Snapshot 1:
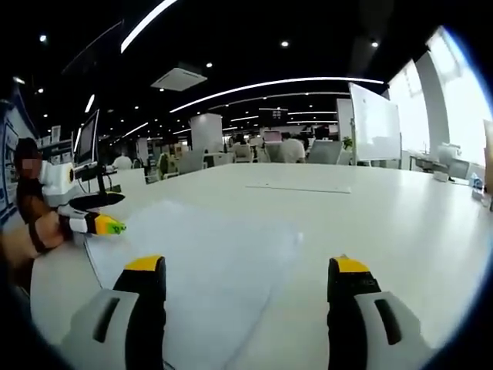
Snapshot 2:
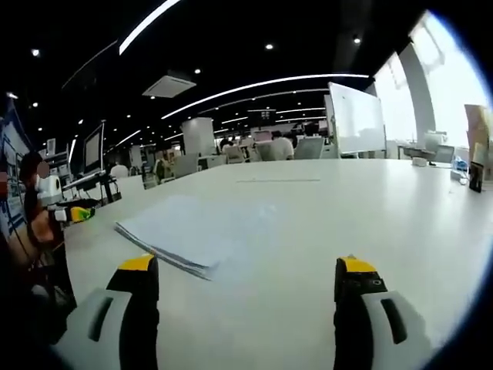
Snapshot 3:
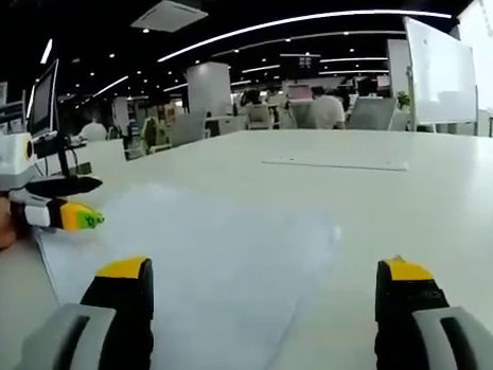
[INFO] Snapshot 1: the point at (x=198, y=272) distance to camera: 14 centimeters.
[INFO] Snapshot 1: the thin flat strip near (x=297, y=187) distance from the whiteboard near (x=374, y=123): 116 centimeters.
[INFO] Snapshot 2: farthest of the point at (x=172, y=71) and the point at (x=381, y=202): The point at (x=172, y=71).
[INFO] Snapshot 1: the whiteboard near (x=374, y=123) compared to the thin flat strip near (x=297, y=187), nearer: The thin flat strip.
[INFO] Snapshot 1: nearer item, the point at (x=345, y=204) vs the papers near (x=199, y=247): The papers near (x=199, y=247).
